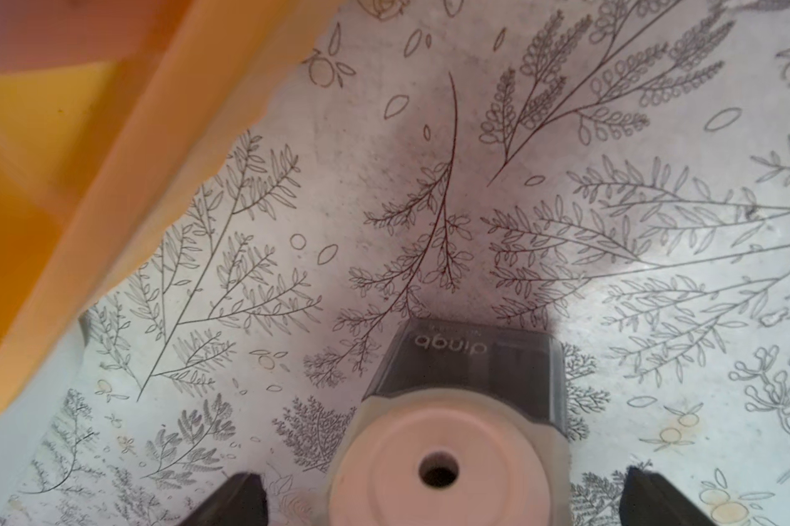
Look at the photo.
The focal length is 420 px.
Prompt: Left or right: which way must the jaws travel to line up with the orange storage box at (19, 182)?
Response: The orange storage box at (19, 182) lies to the gripper's left.

Prompt: Depth to the orange storage box at (19, 182), please.
Response: The orange storage box at (19, 182) has a depth from the camera of 15.7cm.

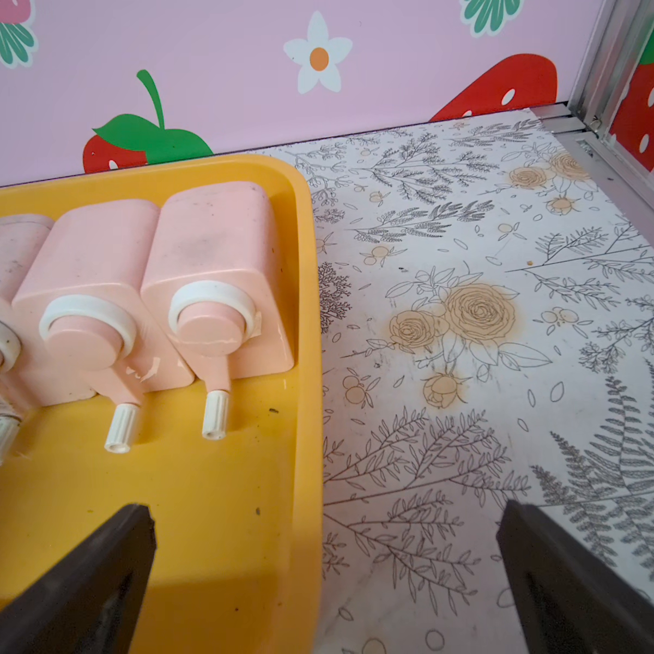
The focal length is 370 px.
Prompt: Left or right: which way must the jaws travel to line up with the pink sharpener at (212, 273)?
Response: The pink sharpener at (212, 273) lies to the gripper's left.

Prompt: Depth to the pink sharpener at (212, 273), please.
Response: The pink sharpener at (212, 273) has a depth from the camera of 14.6cm.

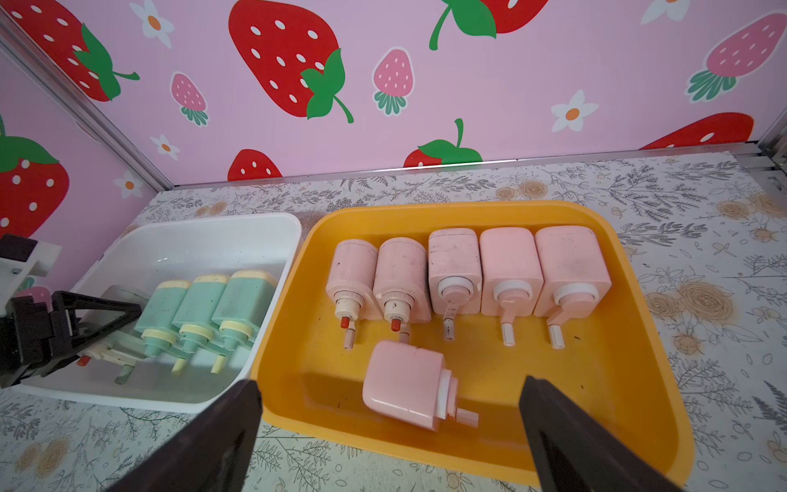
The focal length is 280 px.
Prompt: Left or right: which way must the jaws travel to line up with the pink sharpener at (413, 397)?
Response: The pink sharpener at (413, 397) lies to the gripper's right.

Prompt: Depth to the pink sharpener at (413, 397), please.
Response: The pink sharpener at (413, 397) has a depth from the camera of 21.9cm.

